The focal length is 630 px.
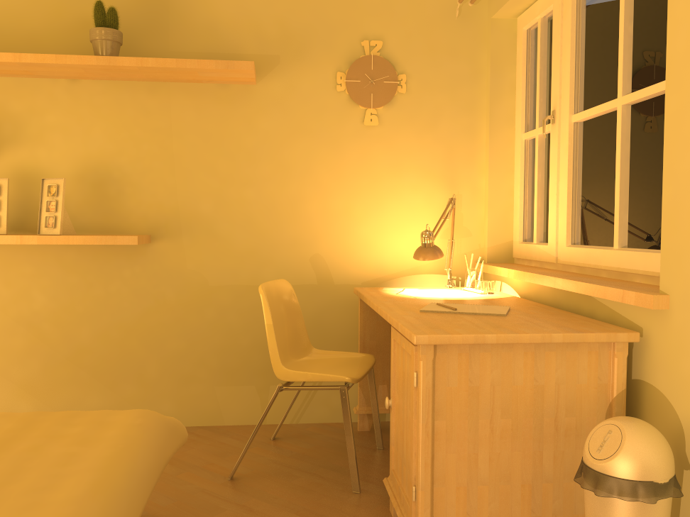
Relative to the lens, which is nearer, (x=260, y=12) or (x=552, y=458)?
(x=552, y=458)

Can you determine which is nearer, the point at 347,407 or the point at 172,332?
the point at 347,407

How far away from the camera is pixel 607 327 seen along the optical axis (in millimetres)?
1941

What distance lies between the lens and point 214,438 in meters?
3.03

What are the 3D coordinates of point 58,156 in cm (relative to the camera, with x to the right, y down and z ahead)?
(-140, -50, 308)

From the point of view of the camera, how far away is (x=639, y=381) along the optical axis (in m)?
1.91

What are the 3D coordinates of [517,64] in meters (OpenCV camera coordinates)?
(0.88, -0.99, 3.19)

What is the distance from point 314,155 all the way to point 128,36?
42.3 inches

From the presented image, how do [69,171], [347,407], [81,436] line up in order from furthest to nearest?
[69,171] → [347,407] → [81,436]

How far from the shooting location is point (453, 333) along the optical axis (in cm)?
180

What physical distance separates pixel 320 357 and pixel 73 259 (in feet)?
4.36

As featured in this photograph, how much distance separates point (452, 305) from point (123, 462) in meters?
1.29

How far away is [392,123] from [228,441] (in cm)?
178

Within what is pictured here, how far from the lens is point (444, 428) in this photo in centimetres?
184

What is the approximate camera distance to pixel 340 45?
3.20 m

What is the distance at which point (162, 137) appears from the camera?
10.3 feet

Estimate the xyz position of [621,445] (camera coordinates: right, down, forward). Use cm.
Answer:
(68, 46, 156)

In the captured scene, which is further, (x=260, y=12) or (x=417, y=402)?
(x=260, y=12)

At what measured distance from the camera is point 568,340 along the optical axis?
183 cm

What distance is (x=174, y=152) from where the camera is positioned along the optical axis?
10.3ft

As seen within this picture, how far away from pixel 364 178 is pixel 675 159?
5.64 feet

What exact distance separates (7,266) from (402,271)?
1.97 metres

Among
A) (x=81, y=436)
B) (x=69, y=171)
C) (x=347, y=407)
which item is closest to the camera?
(x=81, y=436)
